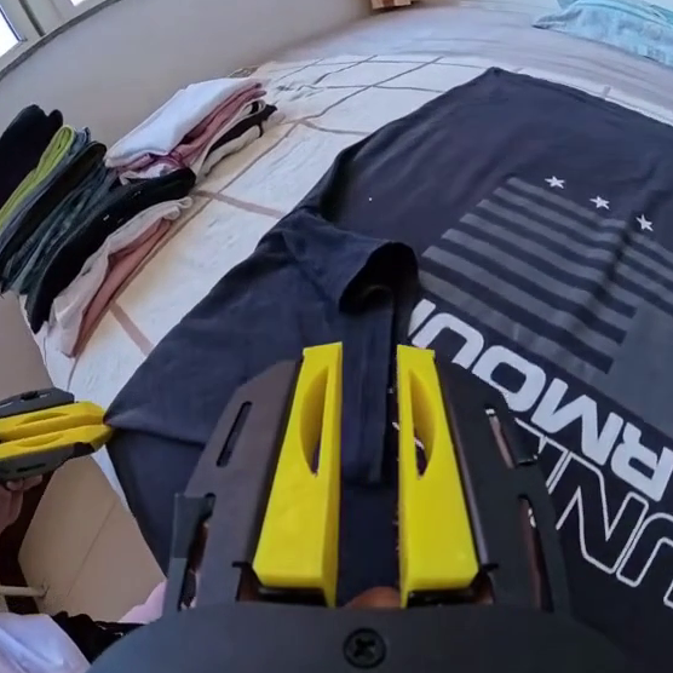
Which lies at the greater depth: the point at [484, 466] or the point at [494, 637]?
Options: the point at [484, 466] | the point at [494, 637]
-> the point at [484, 466]
